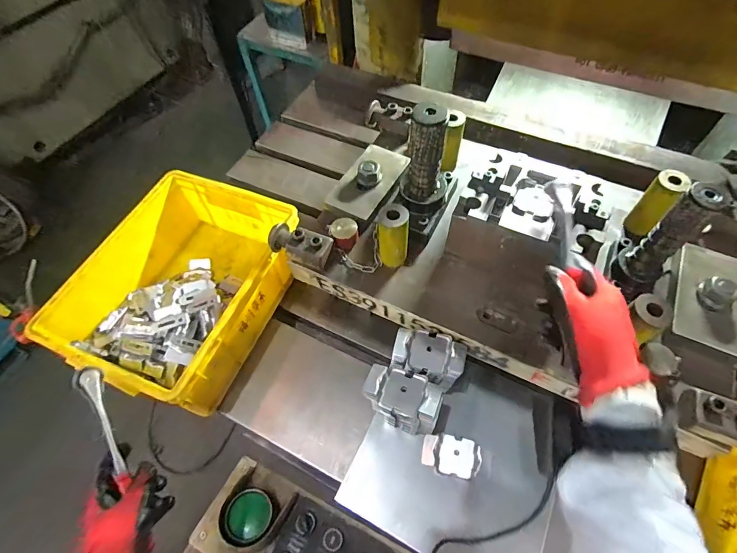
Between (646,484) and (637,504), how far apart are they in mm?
16

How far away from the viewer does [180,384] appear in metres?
0.504

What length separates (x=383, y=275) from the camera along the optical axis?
56.9 centimetres

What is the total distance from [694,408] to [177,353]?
65.5 centimetres

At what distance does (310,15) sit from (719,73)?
133.2 centimetres

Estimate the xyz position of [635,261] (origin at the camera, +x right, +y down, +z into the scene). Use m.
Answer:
(0.350, -0.020, 0.506)

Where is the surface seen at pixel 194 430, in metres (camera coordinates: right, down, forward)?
(-0.717, 0.636, 1.640)

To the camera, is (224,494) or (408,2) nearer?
(408,2)

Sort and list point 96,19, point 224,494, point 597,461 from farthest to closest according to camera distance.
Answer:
point 96,19
point 224,494
point 597,461

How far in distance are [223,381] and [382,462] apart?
0.267m

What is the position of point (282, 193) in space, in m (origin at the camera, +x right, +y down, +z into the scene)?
(-0.184, -0.178, 0.839)

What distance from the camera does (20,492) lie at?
4.704 ft

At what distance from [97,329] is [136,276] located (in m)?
0.106

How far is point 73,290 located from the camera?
23.56 inches

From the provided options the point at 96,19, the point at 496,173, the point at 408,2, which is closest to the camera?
the point at 408,2

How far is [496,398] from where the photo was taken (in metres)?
0.588

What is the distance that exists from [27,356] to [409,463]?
2.017 meters

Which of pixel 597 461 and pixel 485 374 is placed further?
pixel 485 374

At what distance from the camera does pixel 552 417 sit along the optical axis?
0.355m

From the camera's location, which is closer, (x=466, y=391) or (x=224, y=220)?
(x=466, y=391)

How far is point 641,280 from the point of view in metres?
0.514

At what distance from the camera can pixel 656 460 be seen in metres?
0.290

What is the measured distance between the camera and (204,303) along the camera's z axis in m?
0.626
